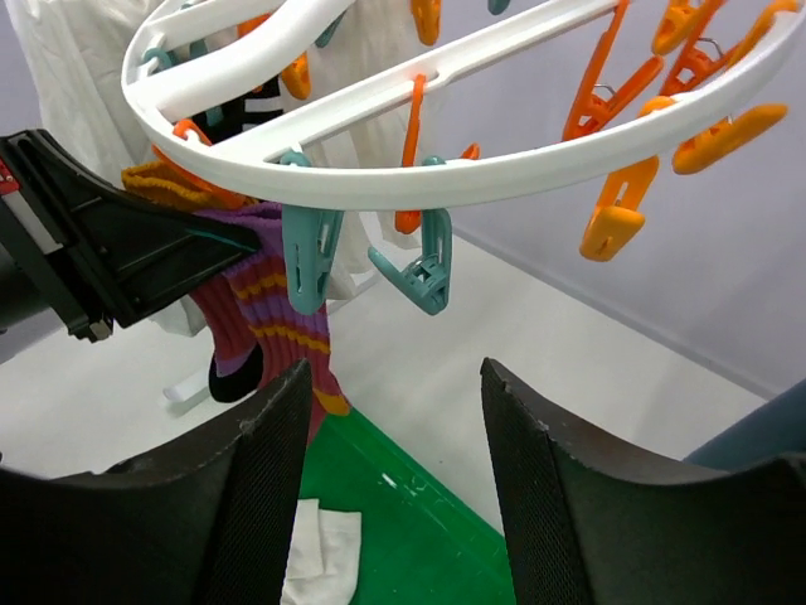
Input: How much left-right adjustment before the fingers are lined up with the orange clip seen at x=592, y=114?
[a] 10.0 centimetres to the right [b] 10.0 centimetres to the left
Output: a
Input: Along the line the hand is pointing, how far ahead of the fingertips does the orange clip seen at x=592, y=114 lie?
[a] 9.3 centimetres [b] 15.3 centimetres [c] 5.7 centimetres [d] 25.0 centimetres
Output: b
